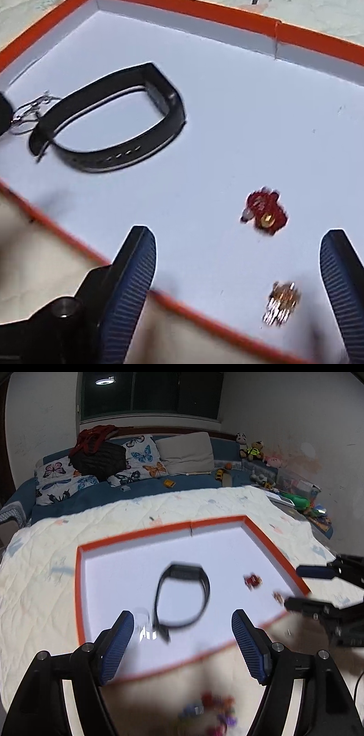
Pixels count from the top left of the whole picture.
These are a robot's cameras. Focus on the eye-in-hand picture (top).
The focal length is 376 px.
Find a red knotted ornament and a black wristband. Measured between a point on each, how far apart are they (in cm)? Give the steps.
Red knotted ornament: at (265, 210), depth ≈ 18.2 cm
Black wristband: at (111, 126), depth ≈ 23.0 cm
Offset in the image plane ≈ 10.3 cm
Depth offset = 23.0 - 18.2 = 4.8 cm
Straight-line distance = √(offset in the image plane² + depth offset²) = √(10.3² + 4.8²) = 11.4 cm
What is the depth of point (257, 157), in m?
0.212
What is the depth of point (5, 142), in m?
0.225
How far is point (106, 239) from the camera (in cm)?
18.1
